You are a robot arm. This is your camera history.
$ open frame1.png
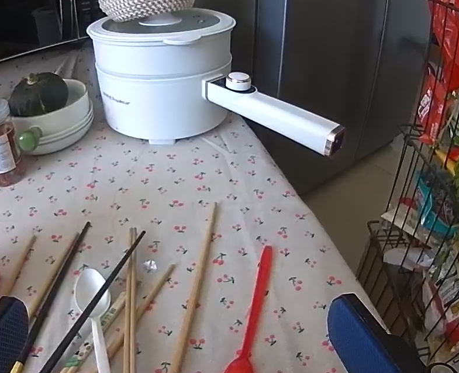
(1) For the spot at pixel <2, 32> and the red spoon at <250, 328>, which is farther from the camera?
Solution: the spot at pixel <2, 32>
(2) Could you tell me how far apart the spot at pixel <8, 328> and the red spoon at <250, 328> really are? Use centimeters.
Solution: approximately 26.4 cm
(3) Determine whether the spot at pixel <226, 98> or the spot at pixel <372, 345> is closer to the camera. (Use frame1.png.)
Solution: the spot at pixel <372, 345>
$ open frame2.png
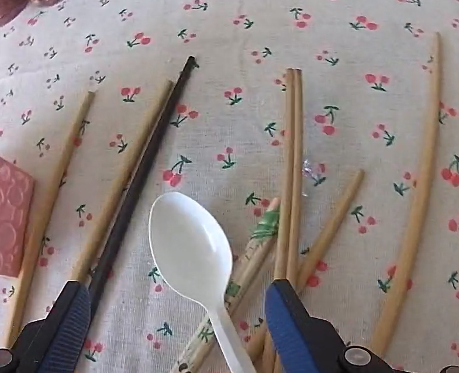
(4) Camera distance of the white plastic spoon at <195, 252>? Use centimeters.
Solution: approximately 16.5 cm
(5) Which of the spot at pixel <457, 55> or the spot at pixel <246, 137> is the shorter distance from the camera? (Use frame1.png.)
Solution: the spot at pixel <457, 55>
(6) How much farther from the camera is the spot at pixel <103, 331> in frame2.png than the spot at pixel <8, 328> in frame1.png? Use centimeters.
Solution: 8.8 cm
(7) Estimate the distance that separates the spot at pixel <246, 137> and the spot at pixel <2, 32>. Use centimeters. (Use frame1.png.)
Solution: approximately 50.2 cm
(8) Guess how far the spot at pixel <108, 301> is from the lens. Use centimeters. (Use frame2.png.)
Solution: approximately 17.4 cm
